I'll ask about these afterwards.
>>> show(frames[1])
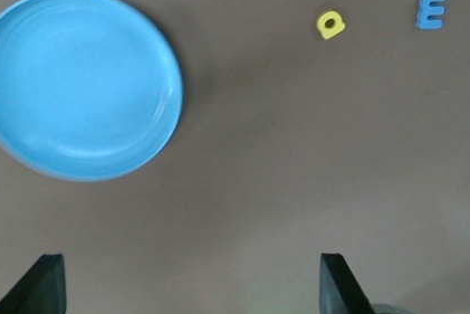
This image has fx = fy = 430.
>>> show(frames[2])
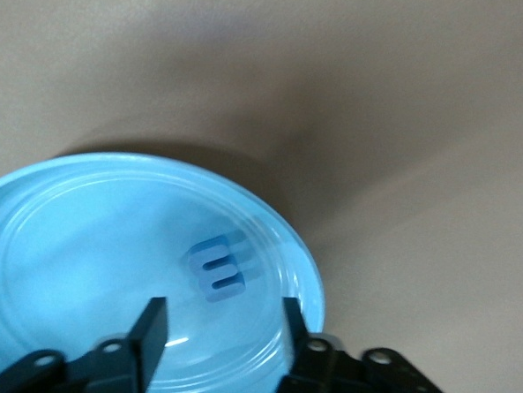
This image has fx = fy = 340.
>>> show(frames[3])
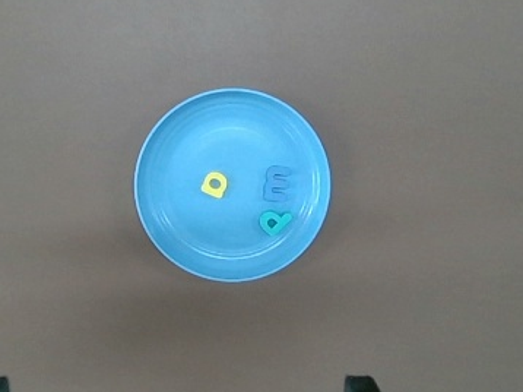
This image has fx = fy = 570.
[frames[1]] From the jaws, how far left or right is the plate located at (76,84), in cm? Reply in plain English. Approximately 13.4 cm to the left.
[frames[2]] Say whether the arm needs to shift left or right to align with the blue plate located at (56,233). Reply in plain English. Left for the blue plate located at (56,233).
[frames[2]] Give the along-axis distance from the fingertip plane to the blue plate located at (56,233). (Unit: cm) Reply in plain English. 0.9 cm more.
